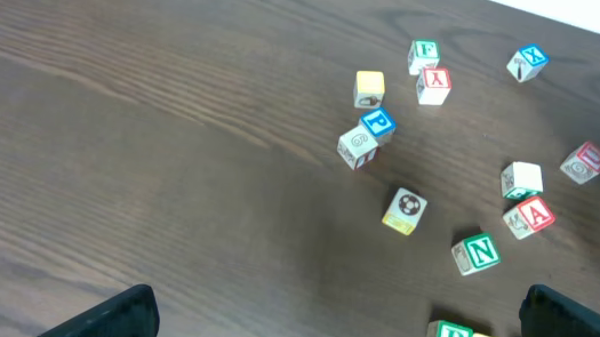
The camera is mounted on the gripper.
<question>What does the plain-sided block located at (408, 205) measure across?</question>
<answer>The plain-sided block located at (408, 205): about 0.029 meters.</answer>
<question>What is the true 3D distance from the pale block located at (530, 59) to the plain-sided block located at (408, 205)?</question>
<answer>It comes to 0.262 meters.</answer>
